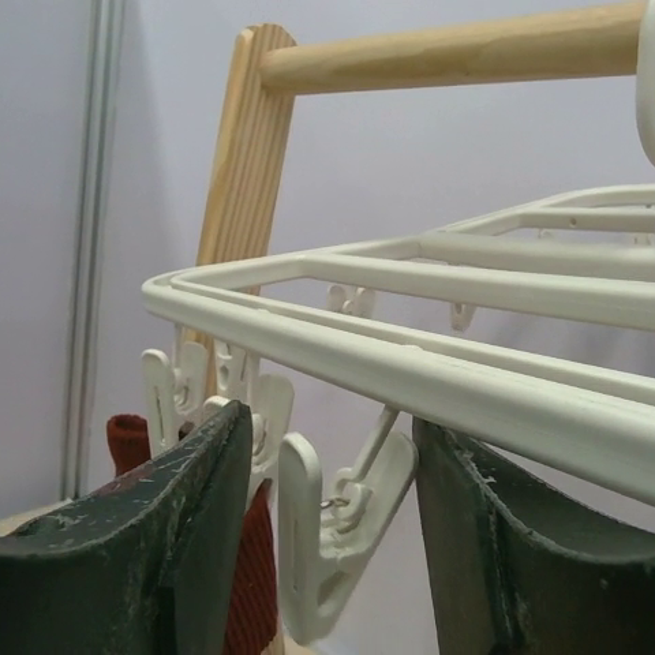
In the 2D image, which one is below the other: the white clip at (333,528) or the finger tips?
The white clip at (333,528).
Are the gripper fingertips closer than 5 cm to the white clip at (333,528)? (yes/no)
Yes.
